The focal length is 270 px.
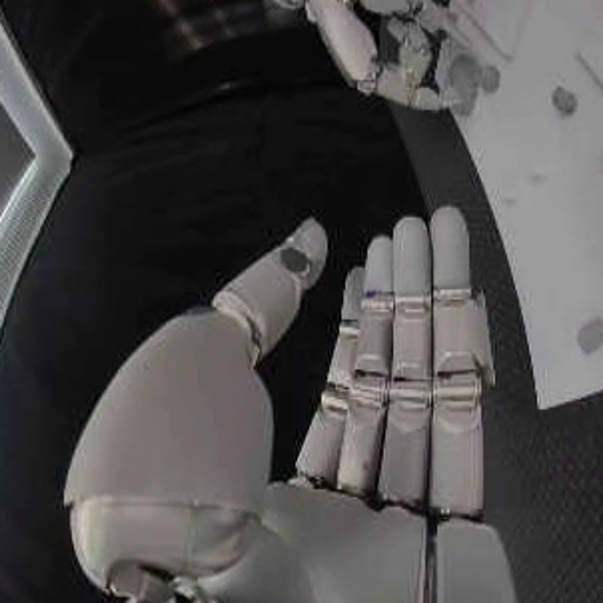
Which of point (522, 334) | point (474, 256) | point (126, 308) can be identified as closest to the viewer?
point (522, 334)

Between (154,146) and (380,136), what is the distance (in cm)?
111.9

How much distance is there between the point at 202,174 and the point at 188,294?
478mm

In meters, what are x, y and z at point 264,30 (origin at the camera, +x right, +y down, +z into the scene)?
(-0.147, -0.985, 1.004)

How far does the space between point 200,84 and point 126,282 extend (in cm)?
95.9

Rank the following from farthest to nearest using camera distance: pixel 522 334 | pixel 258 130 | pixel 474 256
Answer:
pixel 258 130 → pixel 474 256 → pixel 522 334

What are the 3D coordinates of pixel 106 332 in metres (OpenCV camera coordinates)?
(-0.692, 0.077, 0.808)

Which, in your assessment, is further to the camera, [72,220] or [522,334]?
[72,220]

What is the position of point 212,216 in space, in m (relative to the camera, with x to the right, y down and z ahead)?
(-0.321, -0.253, 0.944)

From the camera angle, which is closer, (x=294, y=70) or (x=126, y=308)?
(x=126, y=308)

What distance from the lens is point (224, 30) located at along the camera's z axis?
1.04 metres

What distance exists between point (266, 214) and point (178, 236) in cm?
33.7

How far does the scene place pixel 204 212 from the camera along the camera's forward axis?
3.149ft

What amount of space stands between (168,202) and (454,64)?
41.88 inches

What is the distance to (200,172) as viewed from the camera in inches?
41.96

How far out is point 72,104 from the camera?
1144 millimetres

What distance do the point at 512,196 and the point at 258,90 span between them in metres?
1.39

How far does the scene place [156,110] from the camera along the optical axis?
130.9 cm

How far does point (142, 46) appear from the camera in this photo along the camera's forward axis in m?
0.99

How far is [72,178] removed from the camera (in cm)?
132.1

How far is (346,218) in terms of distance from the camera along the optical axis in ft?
2.83

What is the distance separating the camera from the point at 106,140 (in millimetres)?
1382

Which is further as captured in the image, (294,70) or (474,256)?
(294,70)
